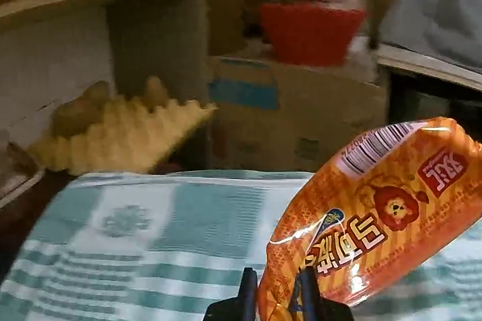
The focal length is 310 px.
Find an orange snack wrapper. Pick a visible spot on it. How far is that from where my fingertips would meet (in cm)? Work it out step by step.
Where the fingertips would meet: at (277, 282), depth ~ 13.1 cm
Orange snack wrapper: at (406, 187), depth ~ 12.2 cm
Ahead = object depth - fingertip depth = 12.2 - 13.1 = -0.9 cm
Right of the fingertips ~ 5.3 cm
Down from the fingertips ~ -4.0 cm
Straight-line distance = sqrt(ahead**2 + right**2 + down**2) = sqrt((-0.9)**2 + 5.3**2 + (-4.0)**2) = 6.7 cm
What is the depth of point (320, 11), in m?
0.526
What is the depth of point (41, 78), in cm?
45.4
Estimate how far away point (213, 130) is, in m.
0.672
